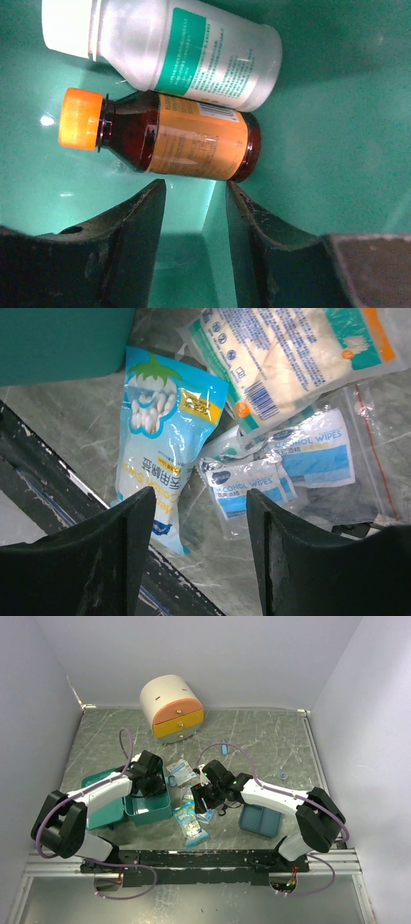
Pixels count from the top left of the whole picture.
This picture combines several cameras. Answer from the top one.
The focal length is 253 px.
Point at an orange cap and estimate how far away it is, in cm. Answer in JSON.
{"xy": [81, 119], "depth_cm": 10.9}
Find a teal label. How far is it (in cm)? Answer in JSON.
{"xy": [167, 48], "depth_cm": 10.0}
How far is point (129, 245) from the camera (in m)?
0.084
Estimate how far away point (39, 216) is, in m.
0.164
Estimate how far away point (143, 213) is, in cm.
10.1
